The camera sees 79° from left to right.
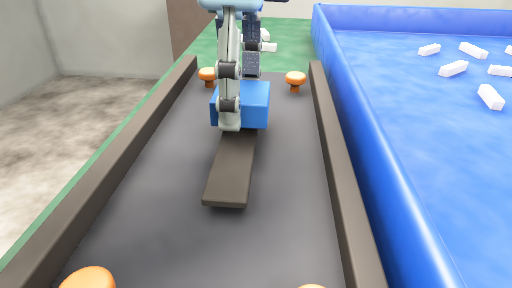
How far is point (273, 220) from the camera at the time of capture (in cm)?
23.4

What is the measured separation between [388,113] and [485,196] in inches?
6.16

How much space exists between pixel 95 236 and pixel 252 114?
0.160 metres

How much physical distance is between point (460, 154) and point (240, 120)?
0.769 feet

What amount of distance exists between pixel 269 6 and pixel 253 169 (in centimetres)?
203.4

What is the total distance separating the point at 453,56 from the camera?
60.8 cm

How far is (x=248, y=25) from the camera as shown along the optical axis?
30.2cm

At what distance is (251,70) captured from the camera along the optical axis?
1.081 ft

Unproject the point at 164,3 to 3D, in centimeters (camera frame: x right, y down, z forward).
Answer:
(-62.5, -96.0, 212.4)

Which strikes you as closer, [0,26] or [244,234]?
[244,234]

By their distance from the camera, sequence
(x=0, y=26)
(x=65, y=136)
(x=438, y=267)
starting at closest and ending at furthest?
(x=438, y=267) → (x=65, y=136) → (x=0, y=26)

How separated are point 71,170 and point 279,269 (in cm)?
155.7

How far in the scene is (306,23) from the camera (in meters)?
0.880

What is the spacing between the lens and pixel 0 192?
1.341m

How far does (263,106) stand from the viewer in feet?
0.937

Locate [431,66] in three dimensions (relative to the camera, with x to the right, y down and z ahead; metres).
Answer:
(0.314, -0.138, 0.556)

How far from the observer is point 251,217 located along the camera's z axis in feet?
0.773

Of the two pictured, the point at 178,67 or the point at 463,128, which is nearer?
the point at 463,128

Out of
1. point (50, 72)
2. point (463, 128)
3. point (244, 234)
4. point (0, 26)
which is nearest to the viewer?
point (244, 234)

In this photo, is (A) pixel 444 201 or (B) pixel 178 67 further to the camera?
(B) pixel 178 67

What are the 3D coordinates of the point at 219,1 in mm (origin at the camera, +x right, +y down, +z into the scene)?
(-28, -109, 237)

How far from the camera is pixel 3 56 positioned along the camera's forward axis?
6.402 ft

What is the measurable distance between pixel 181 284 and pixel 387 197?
141mm
